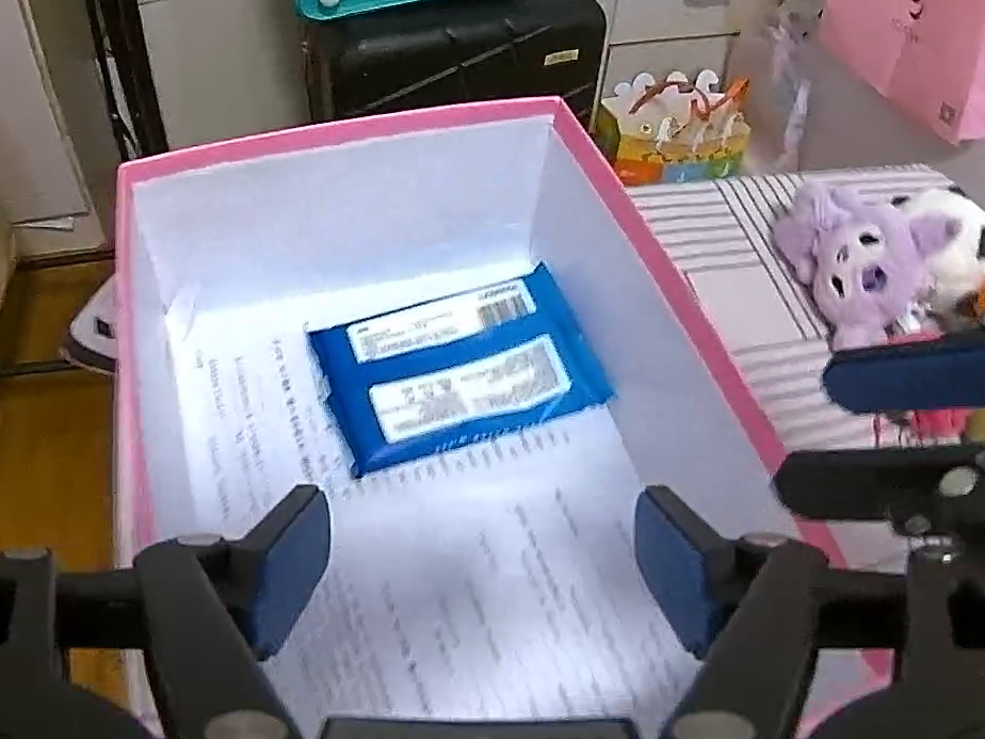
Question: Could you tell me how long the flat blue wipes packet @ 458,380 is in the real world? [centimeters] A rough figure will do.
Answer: I'd put the flat blue wipes packet @ 458,380 at 13 centimeters.

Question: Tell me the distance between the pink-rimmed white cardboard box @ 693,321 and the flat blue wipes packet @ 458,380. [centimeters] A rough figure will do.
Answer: roughly 13 centimeters

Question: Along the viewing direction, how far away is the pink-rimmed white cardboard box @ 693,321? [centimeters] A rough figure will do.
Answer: The pink-rimmed white cardboard box @ 693,321 sits about 29 centimeters away.

